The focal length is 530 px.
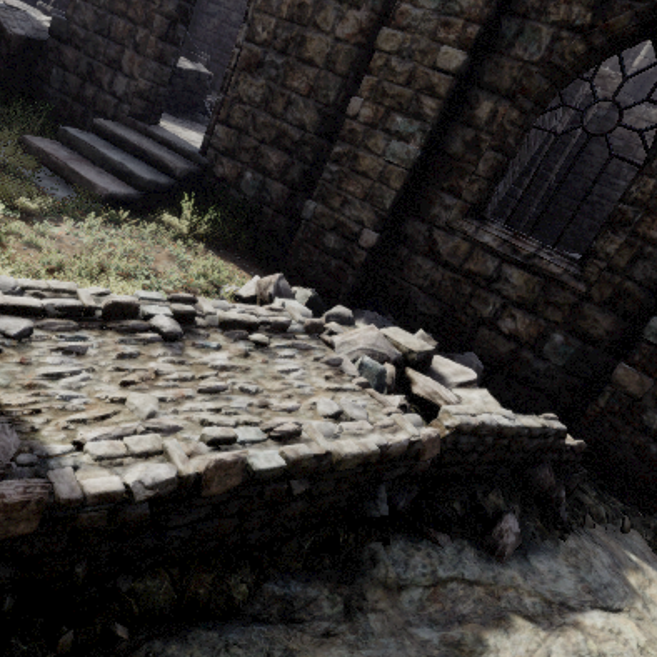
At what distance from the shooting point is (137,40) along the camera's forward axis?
33.4ft

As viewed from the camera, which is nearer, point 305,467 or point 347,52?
point 305,467

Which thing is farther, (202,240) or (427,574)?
(202,240)

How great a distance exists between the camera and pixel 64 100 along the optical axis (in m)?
11.2

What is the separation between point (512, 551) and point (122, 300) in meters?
4.07

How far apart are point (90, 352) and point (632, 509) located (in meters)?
6.94

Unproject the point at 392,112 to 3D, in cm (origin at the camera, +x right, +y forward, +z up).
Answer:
(88, 802, 315)

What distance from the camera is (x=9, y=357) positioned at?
309cm

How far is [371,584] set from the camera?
13.5 feet

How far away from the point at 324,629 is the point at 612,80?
87.8ft

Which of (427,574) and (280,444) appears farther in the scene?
(427,574)

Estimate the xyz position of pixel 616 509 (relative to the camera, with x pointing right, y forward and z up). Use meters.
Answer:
(3.46, 7.00, -2.22)

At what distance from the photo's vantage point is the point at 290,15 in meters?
8.83

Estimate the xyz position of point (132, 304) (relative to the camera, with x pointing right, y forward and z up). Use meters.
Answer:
(-1.54, 4.00, 0.19)

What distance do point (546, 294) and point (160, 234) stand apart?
580 cm

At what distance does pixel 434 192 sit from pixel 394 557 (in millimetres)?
5587

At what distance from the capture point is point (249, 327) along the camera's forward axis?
191 inches

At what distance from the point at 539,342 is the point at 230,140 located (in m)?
6.20

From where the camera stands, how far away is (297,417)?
13.3ft

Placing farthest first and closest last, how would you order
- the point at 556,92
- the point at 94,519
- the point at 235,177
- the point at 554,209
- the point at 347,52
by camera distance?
the point at 554,209, the point at 235,177, the point at 347,52, the point at 556,92, the point at 94,519

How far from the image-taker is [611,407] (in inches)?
290

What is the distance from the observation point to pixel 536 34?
7466mm

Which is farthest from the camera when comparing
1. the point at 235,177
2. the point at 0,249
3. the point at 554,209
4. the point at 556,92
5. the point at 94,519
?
the point at 554,209
